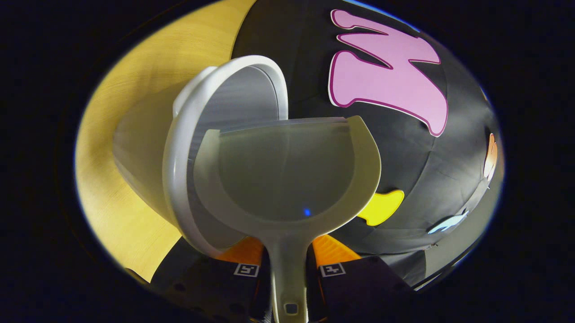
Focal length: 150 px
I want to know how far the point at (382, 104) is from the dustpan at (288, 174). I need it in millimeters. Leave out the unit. 267
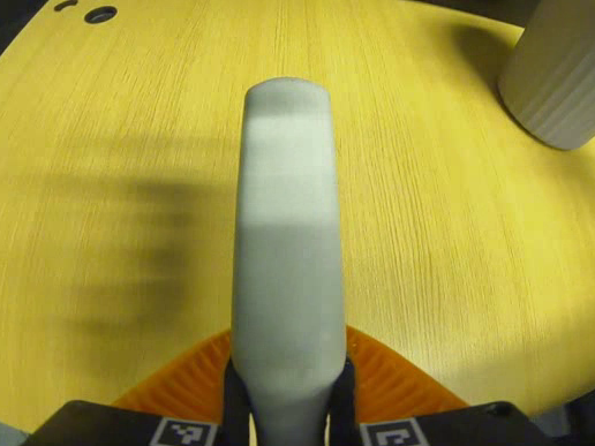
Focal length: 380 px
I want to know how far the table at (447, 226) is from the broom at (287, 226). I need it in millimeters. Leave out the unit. 287
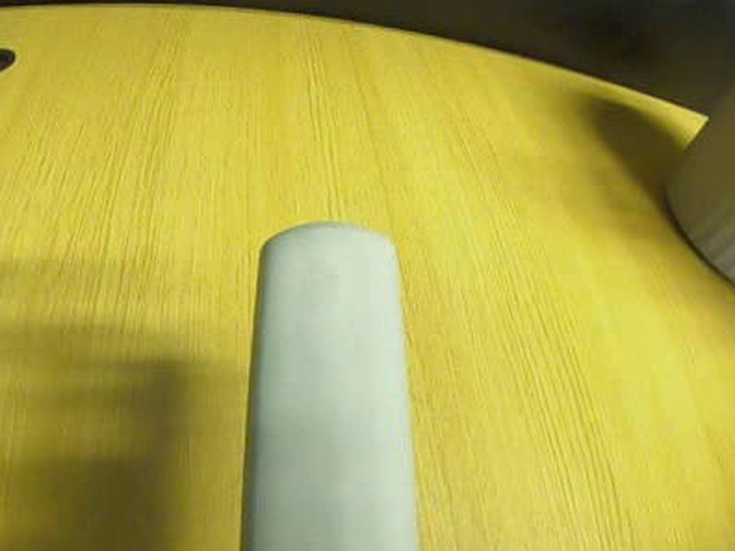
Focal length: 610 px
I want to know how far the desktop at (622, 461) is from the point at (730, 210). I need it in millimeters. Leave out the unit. 284
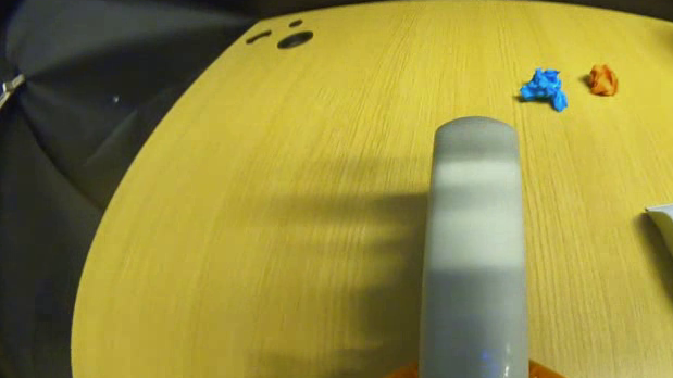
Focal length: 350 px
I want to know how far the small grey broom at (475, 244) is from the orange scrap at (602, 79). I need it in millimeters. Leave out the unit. 283
